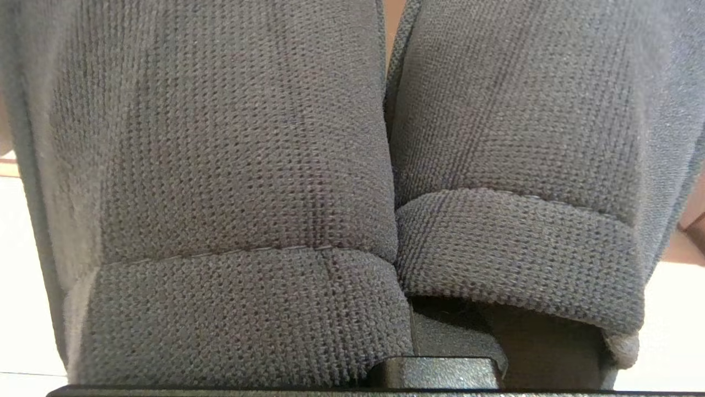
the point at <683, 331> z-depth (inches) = 33.0
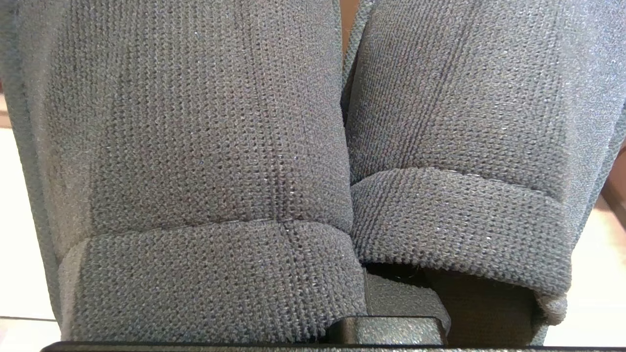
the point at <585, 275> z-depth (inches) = 31.9
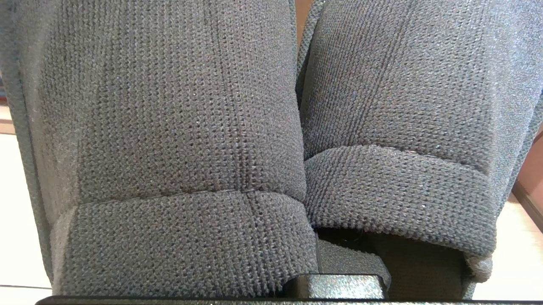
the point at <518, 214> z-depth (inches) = 37.1
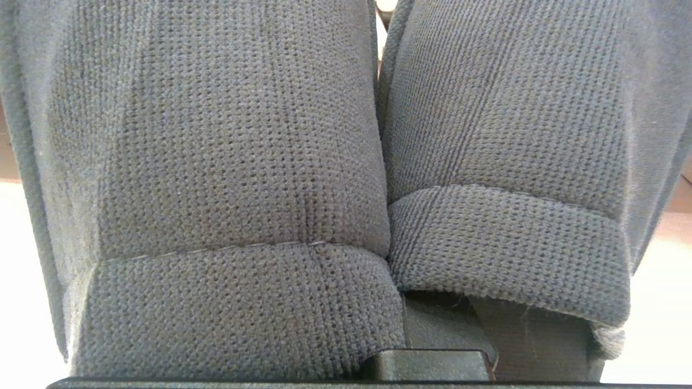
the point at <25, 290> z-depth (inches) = 29.7
